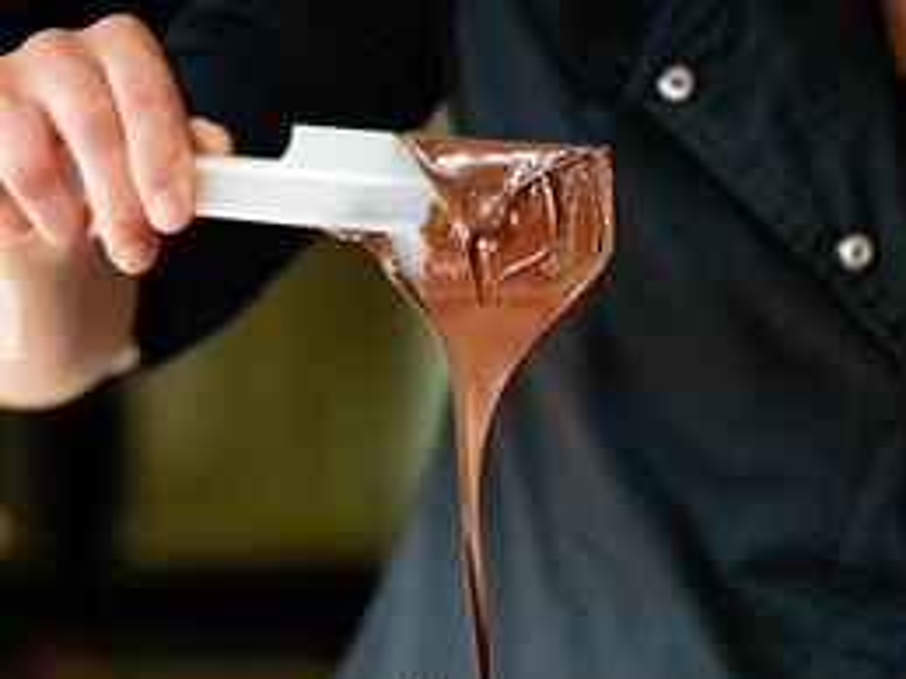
**Question:** What depth does the camera see the white spatula at (x=320, y=183) at? Answer in centimetres.
**Answer:** 139 centimetres

